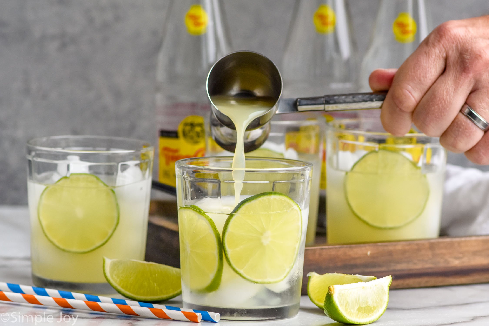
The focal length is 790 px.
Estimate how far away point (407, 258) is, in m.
0.537
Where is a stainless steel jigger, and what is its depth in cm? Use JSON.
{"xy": [270, 86], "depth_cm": 51.6}
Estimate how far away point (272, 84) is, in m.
0.515
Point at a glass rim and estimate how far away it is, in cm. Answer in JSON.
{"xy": [223, 169], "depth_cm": 45.0}
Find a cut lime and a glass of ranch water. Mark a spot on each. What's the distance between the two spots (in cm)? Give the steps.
Cut lime: at (263, 237), depth: about 45.0 cm
Glass of ranch water: at (243, 236), depth: about 44.8 cm
Difference across the image: about 1.2 cm
Depth difference = 45.0 - 44.8 = 0.2 cm
Total distance = sqrt(difference across the image^2 + depth difference^2) = sqrt(1.2^2 + 0.2^2) = 1.2 cm
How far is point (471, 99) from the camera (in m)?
0.511
